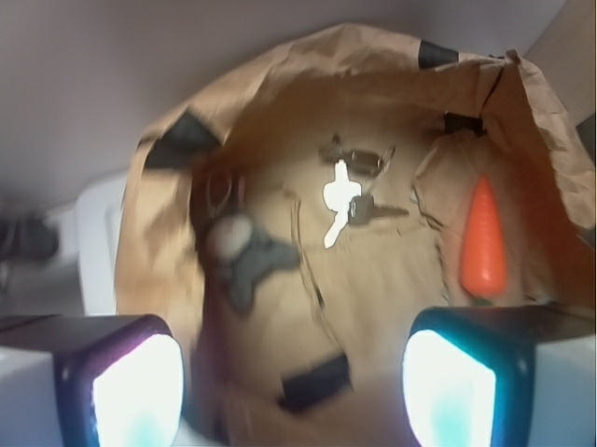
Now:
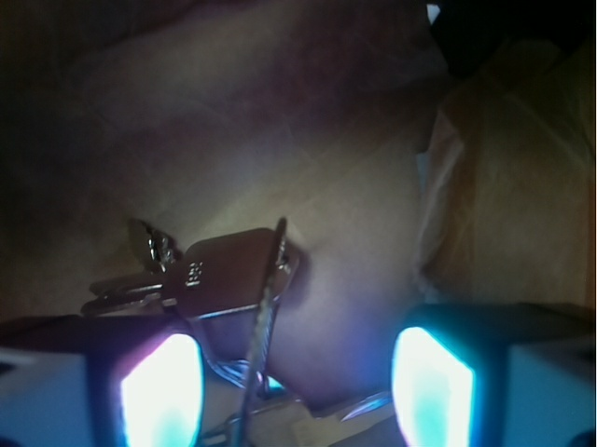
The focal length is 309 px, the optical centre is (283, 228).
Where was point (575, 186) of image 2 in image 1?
[467, 176]
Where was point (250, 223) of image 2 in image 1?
[368, 151]
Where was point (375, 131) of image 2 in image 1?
[416, 139]
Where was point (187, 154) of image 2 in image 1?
[361, 122]
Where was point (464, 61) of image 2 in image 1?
[450, 129]
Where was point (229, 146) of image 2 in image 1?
[373, 125]
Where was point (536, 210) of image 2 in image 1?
[453, 179]
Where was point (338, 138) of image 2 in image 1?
[404, 136]
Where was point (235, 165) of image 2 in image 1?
[371, 131]
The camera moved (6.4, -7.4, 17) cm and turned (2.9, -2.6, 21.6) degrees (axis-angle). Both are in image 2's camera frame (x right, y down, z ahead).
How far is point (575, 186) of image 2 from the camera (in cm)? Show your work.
Same point in image 1: (467, 176)
Lens distortion: too large to triangulate
Depth ≈ 6.8 cm
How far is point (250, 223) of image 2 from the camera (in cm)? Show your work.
Same point in image 1: (368, 151)
Lens distortion: small
With the camera's turn undone = (368, 151) rotated by (-2.9, 2.6, -21.6) degrees = (350, 138)
Disparity in x = 350 − 250 = 100 px
Pixels from centre = 350 − 283 = 67 px
Depth = (focal length × move right − pixels from centre × move ahead) / disparity = (309 × 6.4 − 67 × 17) / 100 = (1977.6 − 1139) / 100 = 838.6 / 100 = 8.4 cm
